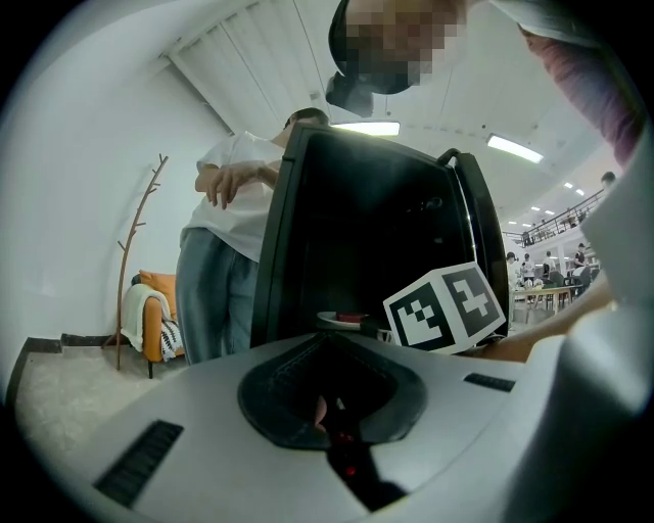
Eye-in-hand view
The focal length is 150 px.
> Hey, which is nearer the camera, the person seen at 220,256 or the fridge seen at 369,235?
The person.
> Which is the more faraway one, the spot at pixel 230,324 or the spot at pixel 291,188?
The spot at pixel 230,324.
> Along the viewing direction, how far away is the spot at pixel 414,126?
163.1cm.
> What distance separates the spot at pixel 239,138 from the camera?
48.4cm.
